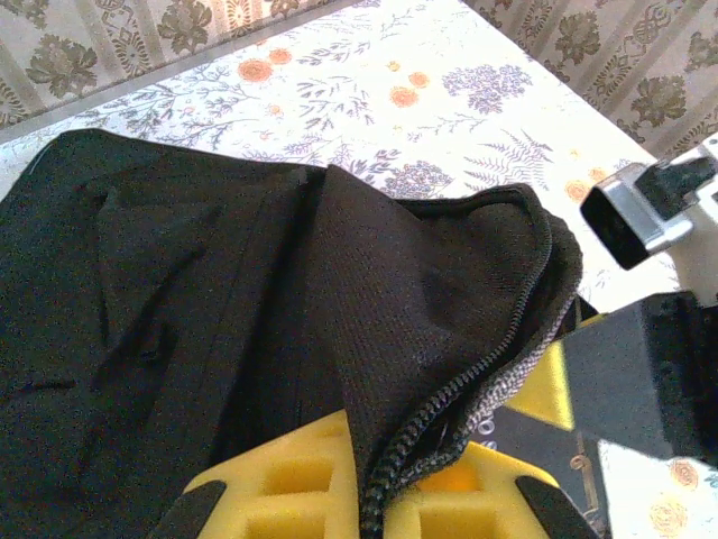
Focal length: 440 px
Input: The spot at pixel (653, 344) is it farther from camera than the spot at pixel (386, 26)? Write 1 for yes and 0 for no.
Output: 0
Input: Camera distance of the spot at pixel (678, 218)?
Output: 183 mm
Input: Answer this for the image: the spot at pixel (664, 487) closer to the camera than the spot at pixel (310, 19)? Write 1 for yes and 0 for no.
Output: 1
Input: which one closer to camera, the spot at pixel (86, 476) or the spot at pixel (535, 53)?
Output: the spot at pixel (86, 476)
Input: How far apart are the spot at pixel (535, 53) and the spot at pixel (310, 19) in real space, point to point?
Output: 347 mm
